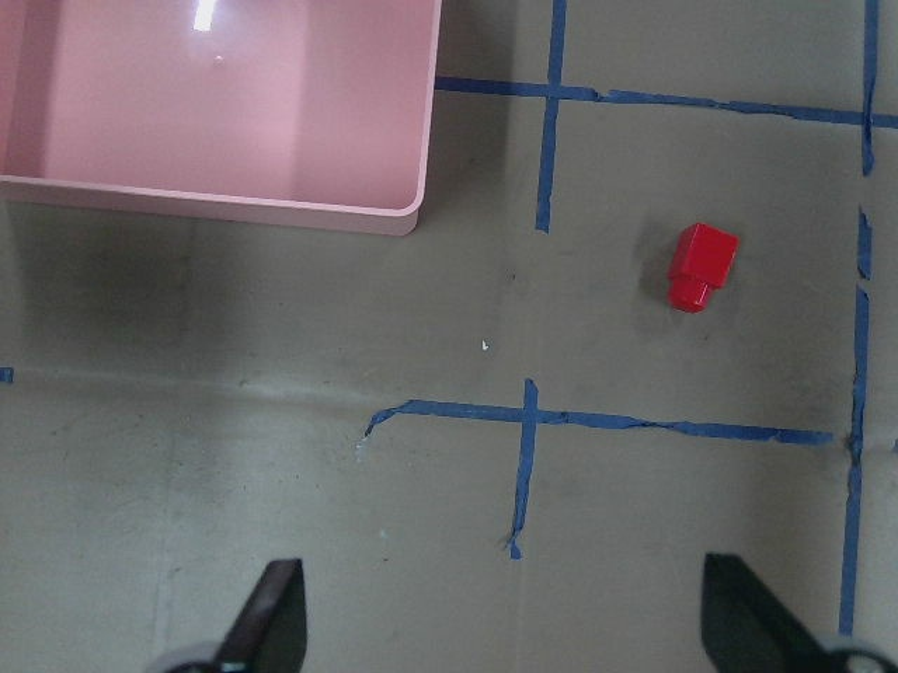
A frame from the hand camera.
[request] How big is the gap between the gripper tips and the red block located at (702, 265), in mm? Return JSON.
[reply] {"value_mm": 340}
